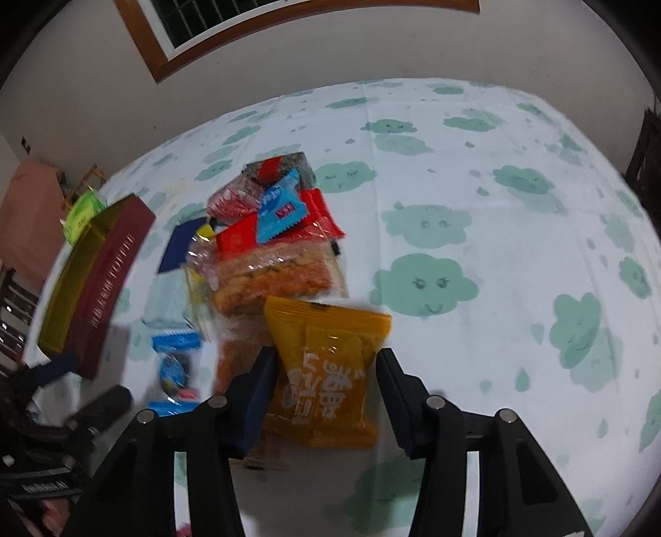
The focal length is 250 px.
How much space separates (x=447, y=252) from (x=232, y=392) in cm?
15.2

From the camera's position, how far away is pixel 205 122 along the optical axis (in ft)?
3.348

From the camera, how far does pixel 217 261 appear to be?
162 millimetres

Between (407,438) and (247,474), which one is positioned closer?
(407,438)

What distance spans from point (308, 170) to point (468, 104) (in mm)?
299

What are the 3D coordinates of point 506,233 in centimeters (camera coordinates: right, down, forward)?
(13.6, -3.9, 15.3)

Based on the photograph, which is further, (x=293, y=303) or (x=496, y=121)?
(x=496, y=121)

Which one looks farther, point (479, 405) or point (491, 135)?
point (491, 135)

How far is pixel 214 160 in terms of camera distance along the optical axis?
32.2cm

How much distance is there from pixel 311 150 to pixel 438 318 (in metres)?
0.230

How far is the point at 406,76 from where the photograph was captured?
77.6 centimetres

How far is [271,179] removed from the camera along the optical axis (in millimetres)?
199

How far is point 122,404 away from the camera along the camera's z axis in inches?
3.99

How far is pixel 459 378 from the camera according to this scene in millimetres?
118

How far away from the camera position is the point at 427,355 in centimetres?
12.9

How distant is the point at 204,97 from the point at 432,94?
1162 mm

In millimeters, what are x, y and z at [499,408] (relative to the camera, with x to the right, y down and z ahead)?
(95, 67, 103)

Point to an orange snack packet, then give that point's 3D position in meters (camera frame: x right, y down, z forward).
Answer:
(331, 372), at (0.002, 0.037, 0.103)
